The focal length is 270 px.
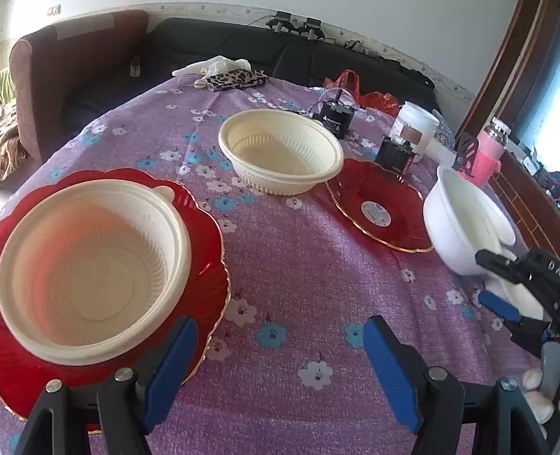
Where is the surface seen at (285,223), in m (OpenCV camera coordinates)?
(0.006, -0.004, 0.272)

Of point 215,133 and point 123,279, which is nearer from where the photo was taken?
point 123,279

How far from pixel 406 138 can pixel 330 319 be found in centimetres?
31.4

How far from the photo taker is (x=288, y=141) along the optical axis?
35.3 cm

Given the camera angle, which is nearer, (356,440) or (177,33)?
(356,440)

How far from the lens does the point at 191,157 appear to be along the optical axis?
0.312 m

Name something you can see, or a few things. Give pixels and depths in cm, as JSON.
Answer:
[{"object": "cream bowl", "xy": [95, 269], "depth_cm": 17.5}, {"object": "big red plate", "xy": [207, 266], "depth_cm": 16.1}, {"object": "small red plate", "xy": [381, 210], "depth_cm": 33.7}]

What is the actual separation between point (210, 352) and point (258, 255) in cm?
9.7

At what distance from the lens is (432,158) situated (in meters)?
0.567

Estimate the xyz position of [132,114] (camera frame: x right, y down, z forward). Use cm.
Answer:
(-23.4, -18.6, 35.4)

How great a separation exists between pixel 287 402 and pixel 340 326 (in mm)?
78

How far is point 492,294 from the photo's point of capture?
0.718 feet

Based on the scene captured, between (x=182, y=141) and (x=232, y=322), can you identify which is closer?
(x=232, y=322)

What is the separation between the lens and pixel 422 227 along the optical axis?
12.56 inches

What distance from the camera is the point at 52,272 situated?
15.4cm

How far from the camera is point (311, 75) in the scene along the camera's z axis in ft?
4.259

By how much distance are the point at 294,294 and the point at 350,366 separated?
0.247ft

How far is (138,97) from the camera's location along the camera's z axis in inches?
16.62
